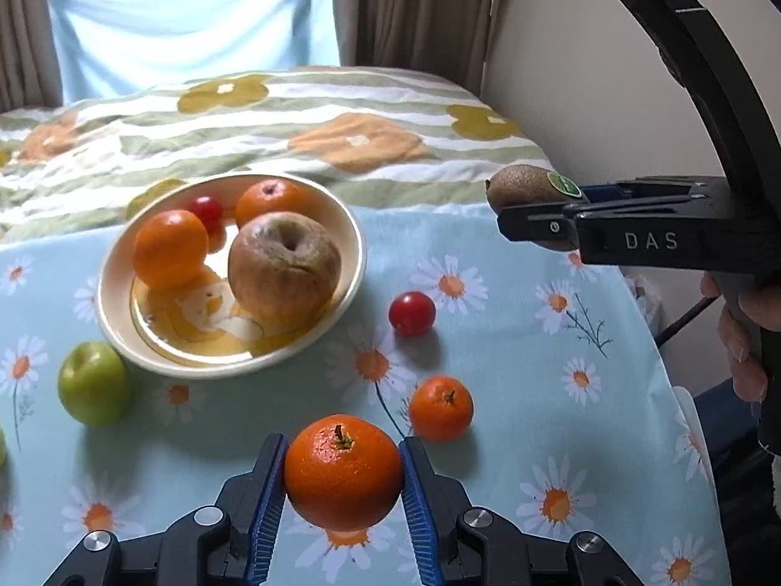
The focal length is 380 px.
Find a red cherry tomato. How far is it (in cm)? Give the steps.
Pixel: (413, 312)
Edges: (388, 314), (435, 314)
Apparent span = 435 - 388 = 47 px
True span ≈ 3.2 cm
Depth = focal length · true span / apparent span = 380 · 3.2 / 47 = 25.9 cm
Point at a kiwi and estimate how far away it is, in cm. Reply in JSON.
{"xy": [520, 184], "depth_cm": 17.3}
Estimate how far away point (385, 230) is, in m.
0.32
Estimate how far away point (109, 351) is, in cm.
20.2
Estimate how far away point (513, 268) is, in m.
0.31
